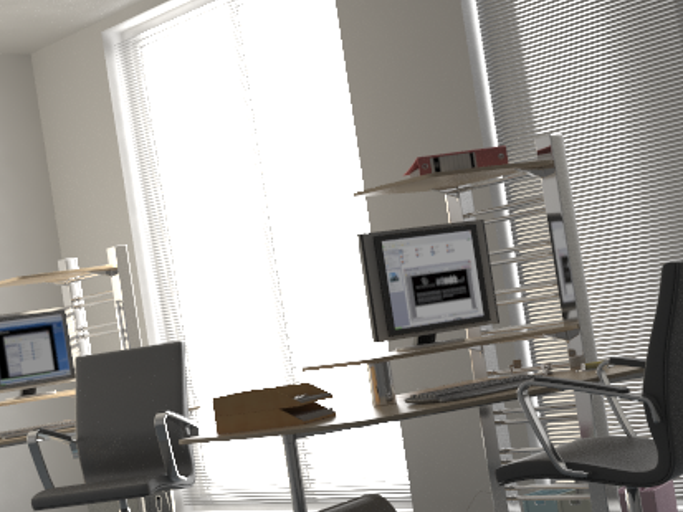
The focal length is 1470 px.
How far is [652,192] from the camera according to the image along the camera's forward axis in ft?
19.7

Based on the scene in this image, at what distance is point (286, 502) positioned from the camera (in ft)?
25.8

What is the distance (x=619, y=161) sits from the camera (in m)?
6.11

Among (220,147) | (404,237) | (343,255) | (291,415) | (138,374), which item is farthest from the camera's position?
(220,147)

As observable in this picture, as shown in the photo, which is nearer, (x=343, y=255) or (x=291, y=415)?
(x=291, y=415)

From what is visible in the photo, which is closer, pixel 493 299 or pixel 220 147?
pixel 493 299

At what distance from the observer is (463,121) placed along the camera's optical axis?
21.8 feet

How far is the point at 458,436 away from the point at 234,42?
8.56 feet

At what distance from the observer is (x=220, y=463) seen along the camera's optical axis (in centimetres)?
848

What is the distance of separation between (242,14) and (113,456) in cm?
281

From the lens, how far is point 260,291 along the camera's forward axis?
8079mm

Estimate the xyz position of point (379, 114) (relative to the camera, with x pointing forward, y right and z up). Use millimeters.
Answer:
(7021, 181, 672)

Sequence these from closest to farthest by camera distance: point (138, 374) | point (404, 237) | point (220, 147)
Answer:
1. point (404, 237)
2. point (138, 374)
3. point (220, 147)

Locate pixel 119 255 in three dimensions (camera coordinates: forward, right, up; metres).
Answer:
(7.25, -1.10, 0.00)

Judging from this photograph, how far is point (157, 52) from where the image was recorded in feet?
27.5

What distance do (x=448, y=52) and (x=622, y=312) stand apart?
1.44 metres

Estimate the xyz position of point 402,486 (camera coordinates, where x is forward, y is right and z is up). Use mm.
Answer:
(7347, 308, -1162)

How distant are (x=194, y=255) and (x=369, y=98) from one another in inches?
68.4

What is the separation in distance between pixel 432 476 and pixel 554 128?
1784 mm

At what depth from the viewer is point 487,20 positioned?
21.6 feet

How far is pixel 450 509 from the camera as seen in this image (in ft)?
22.6

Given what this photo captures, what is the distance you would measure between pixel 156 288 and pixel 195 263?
0.30 metres
